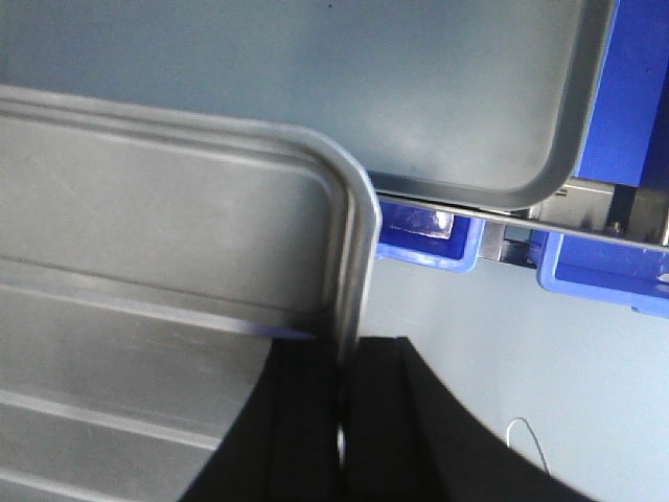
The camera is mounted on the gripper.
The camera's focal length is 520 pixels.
[request] Is point (x=161, y=53) or is point (x=523, y=480) the farther one from the camera?
[reply] Point (x=161, y=53)
[request] Work out how far point (x=513, y=337) is from the camera's viewpoint. (in cm) Write numbers in words.
[reply] One hundred twenty-one centimetres
[request] Which one is closer up, point (x=595, y=378) or point (x=262, y=209)?
[reply] Point (x=262, y=209)
[request] Is the separation between point (x=85, y=46) and the camera under 20 centimetres? (Y/N)
[reply] N
[request] Quick one: depth of point (x=552, y=99)? (in cm) Write numbers in words.
[reply] Twenty-seven centimetres
[request] Give me the direct distance from point (x=85, y=46) to point (x=513, y=337). (in cm) Write numbers in words.
[reply] One hundred thirteen centimetres
[request] distance point (x=262, y=209) and point (x=552, y=99)
(in cm) Write numbers in words.
[reply] Twenty centimetres
